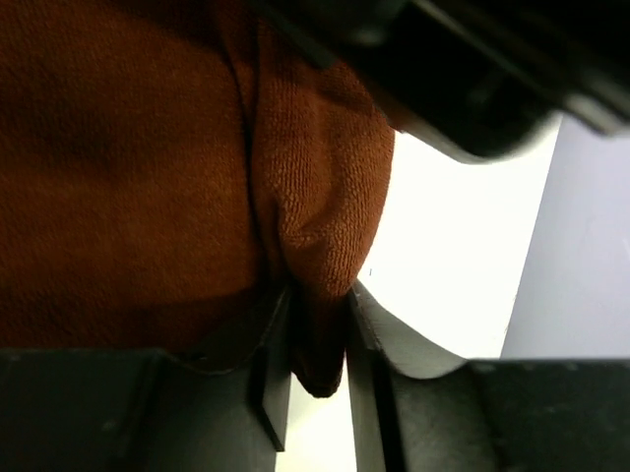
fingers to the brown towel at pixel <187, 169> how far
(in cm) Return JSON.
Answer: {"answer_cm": 6.6}
